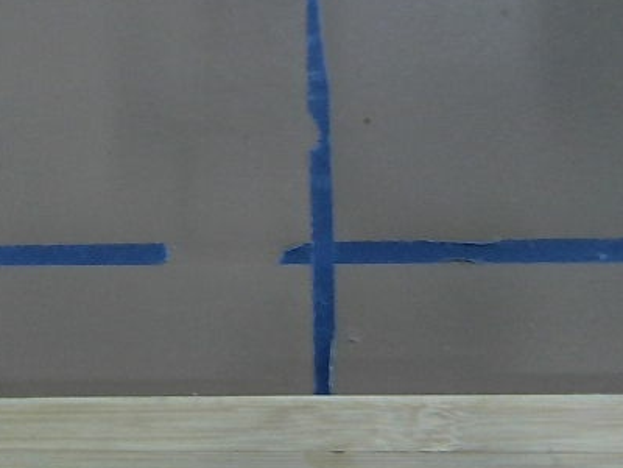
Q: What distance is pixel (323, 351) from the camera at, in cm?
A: 32.0 cm
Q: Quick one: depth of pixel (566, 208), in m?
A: 0.304 m
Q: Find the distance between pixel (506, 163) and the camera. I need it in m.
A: 0.307 m
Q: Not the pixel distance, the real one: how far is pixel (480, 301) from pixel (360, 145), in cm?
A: 8.3 cm
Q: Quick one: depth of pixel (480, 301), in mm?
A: 309 mm
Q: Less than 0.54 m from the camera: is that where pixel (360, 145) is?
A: Yes
